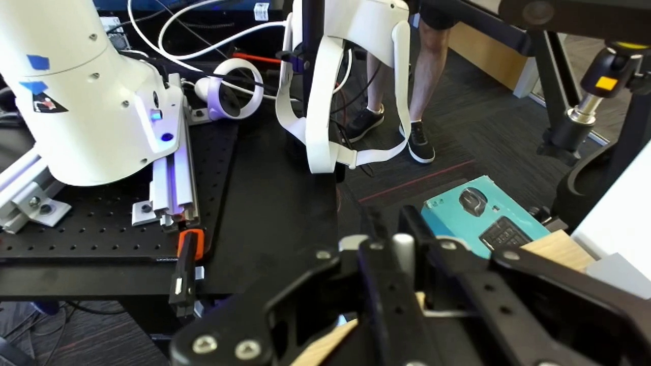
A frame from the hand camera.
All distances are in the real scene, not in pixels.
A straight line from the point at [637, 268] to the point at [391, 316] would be 50.7 cm long.
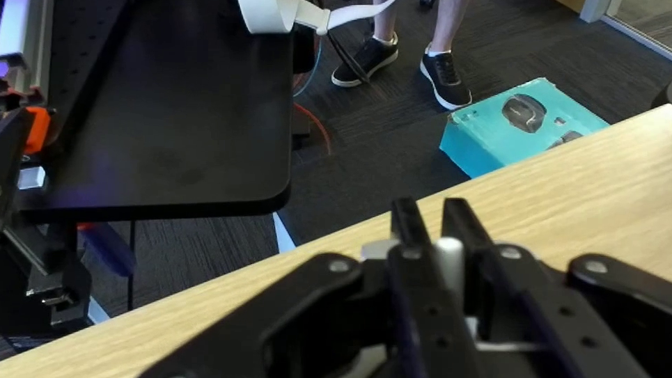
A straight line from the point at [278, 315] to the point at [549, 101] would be 63.4 cm long.
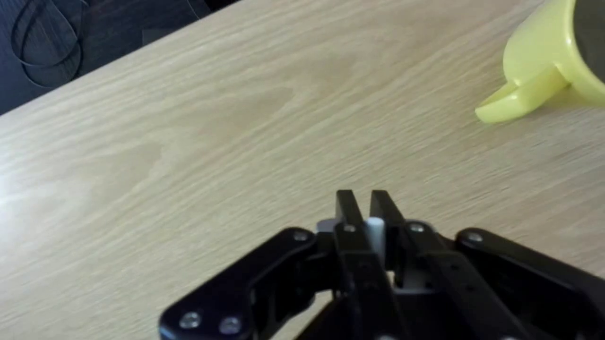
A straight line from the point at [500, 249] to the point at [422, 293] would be 3.7 cm long.
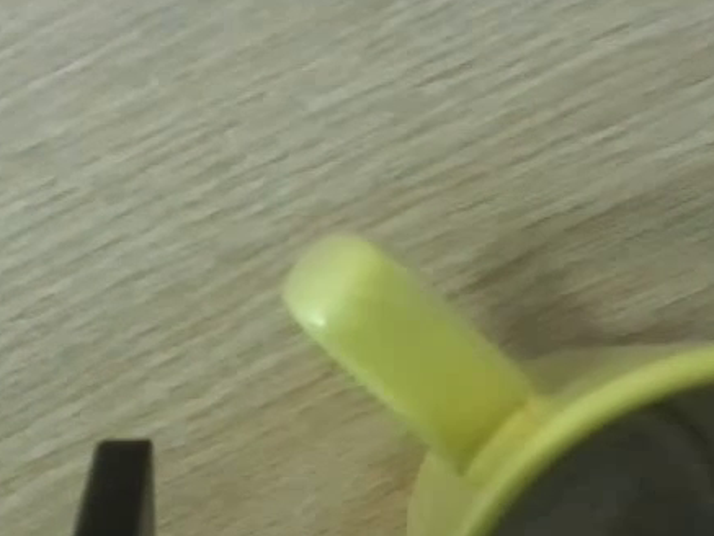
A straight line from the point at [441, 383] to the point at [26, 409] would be 12.0 cm long.
